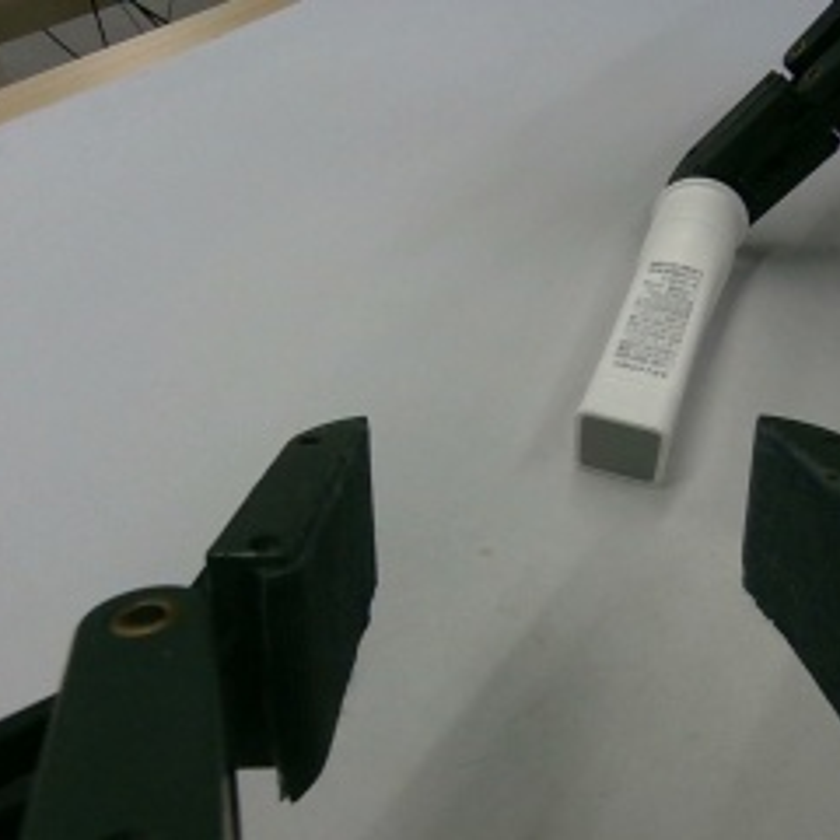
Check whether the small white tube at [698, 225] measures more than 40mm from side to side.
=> no
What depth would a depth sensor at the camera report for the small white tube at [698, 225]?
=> 198mm
